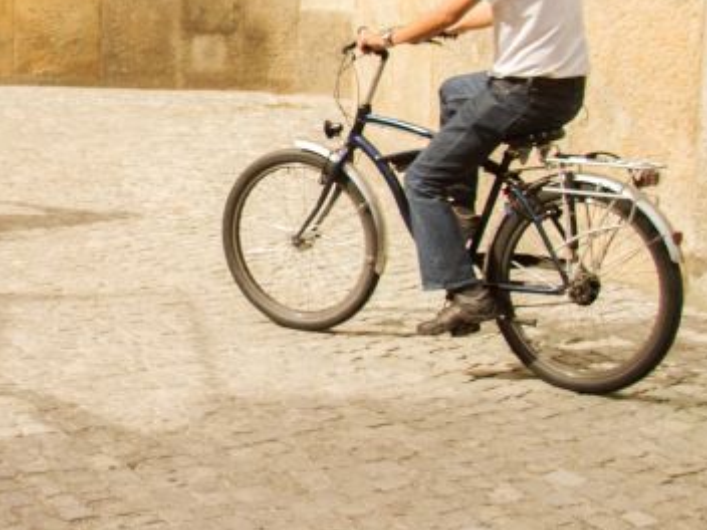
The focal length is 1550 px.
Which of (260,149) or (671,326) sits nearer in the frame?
(671,326)

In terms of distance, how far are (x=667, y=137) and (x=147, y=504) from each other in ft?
11.0

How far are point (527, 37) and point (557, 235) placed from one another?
67cm

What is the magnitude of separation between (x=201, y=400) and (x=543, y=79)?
1.56 meters

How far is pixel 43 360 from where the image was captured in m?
5.33

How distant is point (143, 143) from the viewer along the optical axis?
10.0 meters

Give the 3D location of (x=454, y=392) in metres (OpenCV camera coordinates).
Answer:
(0.32, 0.41, 5.21)

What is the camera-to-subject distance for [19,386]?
5.02 m

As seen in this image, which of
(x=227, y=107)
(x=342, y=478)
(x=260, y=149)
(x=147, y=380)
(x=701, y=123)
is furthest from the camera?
(x=227, y=107)

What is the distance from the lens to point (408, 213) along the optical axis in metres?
5.50

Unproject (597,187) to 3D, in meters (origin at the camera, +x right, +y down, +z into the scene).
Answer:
(0.78, -0.26, 5.18)

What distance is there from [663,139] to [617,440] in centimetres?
218

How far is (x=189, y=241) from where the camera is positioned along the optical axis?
7.31 metres

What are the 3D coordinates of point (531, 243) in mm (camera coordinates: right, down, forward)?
(599, -77, 5427)

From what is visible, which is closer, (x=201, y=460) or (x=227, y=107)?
(x=201, y=460)

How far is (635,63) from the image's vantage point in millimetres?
6785

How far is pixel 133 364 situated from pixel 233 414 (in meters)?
0.64

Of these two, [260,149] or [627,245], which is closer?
[627,245]

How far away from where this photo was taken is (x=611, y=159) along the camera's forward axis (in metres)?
5.19

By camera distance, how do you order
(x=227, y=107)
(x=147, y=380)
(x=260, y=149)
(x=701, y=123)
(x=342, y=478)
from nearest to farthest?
(x=342, y=478) → (x=147, y=380) → (x=701, y=123) → (x=260, y=149) → (x=227, y=107)

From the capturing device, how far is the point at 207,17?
41.2ft

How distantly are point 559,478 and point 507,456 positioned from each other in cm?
21

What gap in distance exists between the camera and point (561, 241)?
532 centimetres
